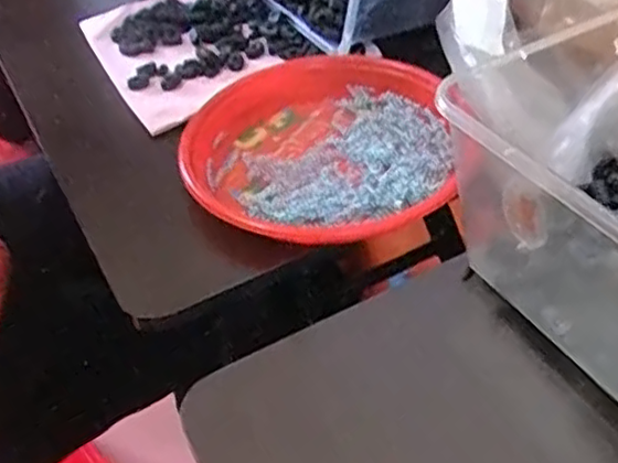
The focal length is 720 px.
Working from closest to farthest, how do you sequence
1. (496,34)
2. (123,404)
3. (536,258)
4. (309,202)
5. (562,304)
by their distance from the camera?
(562,304) < (536,258) < (309,202) < (496,34) < (123,404)

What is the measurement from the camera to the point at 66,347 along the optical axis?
2.295 feet

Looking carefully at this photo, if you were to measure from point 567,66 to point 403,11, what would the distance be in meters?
0.171

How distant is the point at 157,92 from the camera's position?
2.389 ft

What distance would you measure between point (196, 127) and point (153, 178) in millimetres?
67

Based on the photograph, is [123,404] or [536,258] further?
[123,404]

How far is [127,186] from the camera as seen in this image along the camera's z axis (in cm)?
67.9

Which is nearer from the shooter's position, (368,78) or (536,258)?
(536,258)

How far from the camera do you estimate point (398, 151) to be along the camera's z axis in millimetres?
608

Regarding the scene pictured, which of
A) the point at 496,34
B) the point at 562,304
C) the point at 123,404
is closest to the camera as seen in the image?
the point at 562,304

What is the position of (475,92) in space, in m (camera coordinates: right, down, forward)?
(0.134, -0.113, 0.587)

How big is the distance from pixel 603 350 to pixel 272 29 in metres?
0.523

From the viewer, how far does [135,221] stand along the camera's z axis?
681 mm

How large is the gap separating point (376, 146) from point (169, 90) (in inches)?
9.42

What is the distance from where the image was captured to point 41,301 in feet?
2.355

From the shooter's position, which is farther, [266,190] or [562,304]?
[266,190]

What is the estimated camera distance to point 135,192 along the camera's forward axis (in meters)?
0.682

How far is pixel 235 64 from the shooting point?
0.760m

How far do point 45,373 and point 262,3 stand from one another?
0.463 meters

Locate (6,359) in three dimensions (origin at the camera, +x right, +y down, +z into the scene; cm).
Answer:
(-29.2, 12.4, 69.4)

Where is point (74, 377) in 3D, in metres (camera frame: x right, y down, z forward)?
(-0.227, 0.141, 0.695)

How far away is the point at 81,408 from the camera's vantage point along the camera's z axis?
0.696 metres

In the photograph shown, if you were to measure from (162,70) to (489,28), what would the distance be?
1.086 feet
